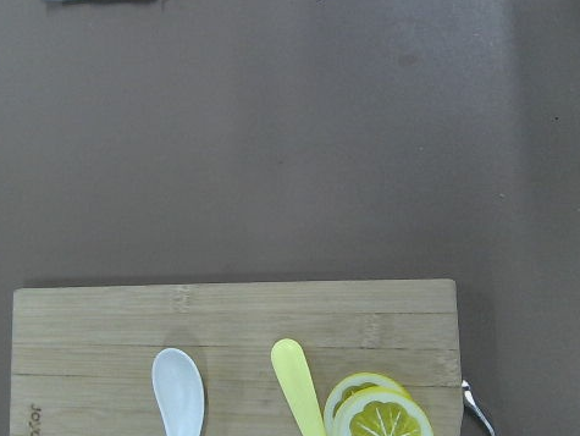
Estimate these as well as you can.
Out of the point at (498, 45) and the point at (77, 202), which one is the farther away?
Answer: point at (77, 202)
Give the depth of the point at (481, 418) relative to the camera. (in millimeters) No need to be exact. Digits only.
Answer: 349
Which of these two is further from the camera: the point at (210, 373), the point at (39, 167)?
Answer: point at (39, 167)
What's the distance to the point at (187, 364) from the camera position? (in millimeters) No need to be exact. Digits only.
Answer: 380
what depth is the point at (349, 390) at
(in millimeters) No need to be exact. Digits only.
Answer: 356
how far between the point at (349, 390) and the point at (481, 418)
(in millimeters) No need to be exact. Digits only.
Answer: 82
